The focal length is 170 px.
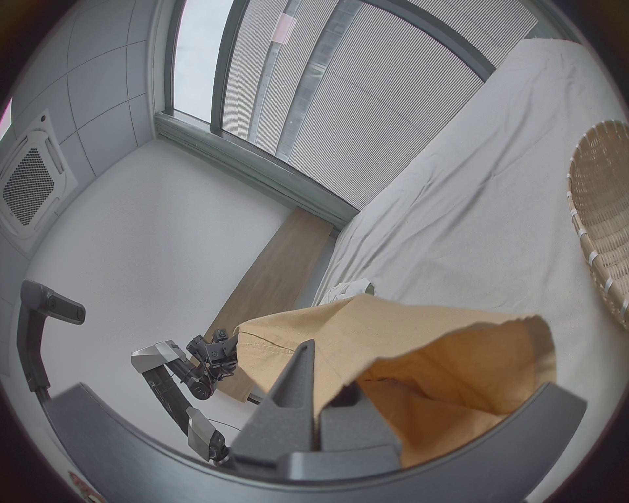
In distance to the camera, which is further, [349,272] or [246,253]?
[246,253]

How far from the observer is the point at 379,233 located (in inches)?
30.27

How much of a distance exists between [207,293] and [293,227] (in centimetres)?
83.4

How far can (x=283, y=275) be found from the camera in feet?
3.903

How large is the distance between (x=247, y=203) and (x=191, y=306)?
37.54 inches

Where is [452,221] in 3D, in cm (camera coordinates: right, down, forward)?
(36.1, -7.8, 36.3)

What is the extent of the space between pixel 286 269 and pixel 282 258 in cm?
8.7

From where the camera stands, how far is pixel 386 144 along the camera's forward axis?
97.2 cm

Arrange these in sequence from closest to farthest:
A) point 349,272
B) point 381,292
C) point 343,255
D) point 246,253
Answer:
point 381,292 < point 349,272 < point 343,255 < point 246,253

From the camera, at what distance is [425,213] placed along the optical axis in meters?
0.502

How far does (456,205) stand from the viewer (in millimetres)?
373

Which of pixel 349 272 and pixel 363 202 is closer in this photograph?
pixel 349 272

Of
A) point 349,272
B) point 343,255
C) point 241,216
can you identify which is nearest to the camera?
point 349,272

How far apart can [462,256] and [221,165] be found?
1886mm

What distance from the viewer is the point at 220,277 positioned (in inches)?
42.43

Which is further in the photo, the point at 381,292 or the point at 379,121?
the point at 379,121

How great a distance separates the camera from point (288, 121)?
1112 mm

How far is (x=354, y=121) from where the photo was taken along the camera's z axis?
951mm

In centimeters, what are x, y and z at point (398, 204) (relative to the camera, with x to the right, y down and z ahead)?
(39.6, -22.3, 73.2)

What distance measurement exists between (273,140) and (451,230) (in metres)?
1.478

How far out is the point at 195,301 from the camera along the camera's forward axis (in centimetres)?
94.4

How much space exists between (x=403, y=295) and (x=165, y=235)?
154.5 centimetres

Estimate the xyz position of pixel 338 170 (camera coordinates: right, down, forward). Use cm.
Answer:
(19.5, -64.6, 126.9)
